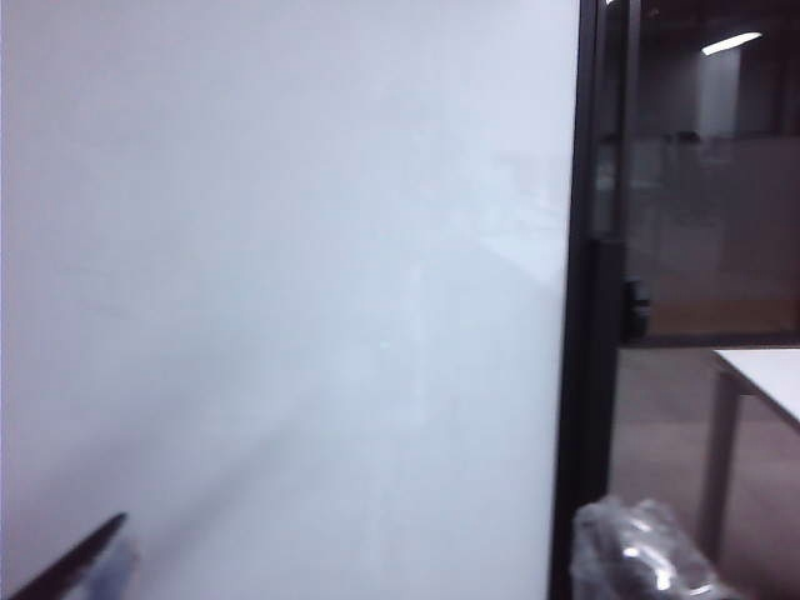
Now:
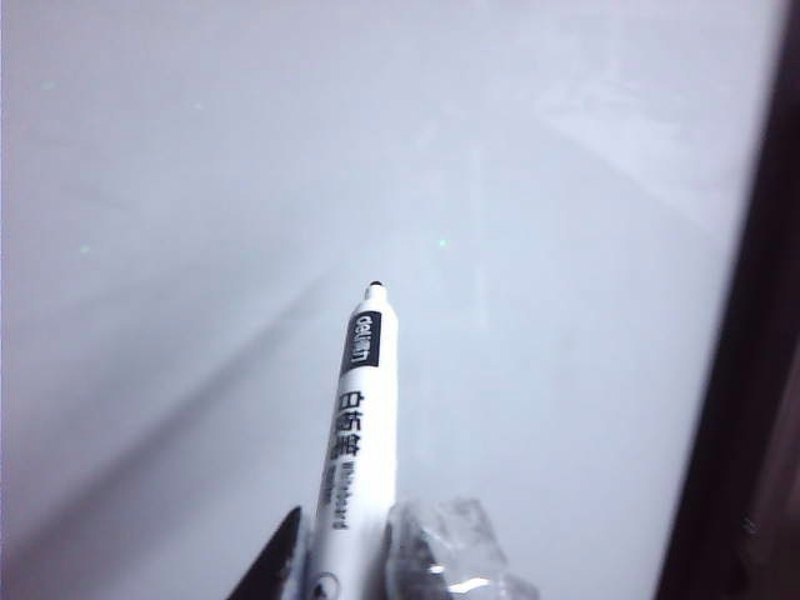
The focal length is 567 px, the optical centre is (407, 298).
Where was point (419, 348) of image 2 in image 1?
[347, 416]
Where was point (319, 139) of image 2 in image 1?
[270, 265]
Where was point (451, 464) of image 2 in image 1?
[377, 515]
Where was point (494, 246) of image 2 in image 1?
[397, 336]
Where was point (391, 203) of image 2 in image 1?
[322, 308]
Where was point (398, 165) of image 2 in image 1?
[326, 282]
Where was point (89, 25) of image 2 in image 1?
[110, 194]
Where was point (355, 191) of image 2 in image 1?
[296, 300]
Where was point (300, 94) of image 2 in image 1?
[257, 236]
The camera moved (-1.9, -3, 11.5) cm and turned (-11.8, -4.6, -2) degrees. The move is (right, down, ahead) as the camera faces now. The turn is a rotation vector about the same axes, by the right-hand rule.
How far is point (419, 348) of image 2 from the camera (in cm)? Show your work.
In image 1: (347, 416)
Lens distortion: small
Without the rotation = (347, 416) rotated by (11.8, 4.6, 2) degrees = (392, 296)
Disparity in y = 296 - 348 = -52 px
Pixels from centre = 296 - 298 = -2 px
Depth = (focal length * move down - pixels from centre * move ahead) / disparity = (567 * (-3) - (-2) * 11.5) / (-52) = (-1701 - (-23)) / (-52) = -1678 / (-52) = 32.3 cm
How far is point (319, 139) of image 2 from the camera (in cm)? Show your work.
In image 1: (270, 265)
Lens distortion: small
Without the rotation = (270, 265) rotated by (11.8, 4.6, 2) degrees = (317, 142)
Disparity in y = 142 - 139 = 3 px, too small to triangulate
Depth ~ 27.9 cm
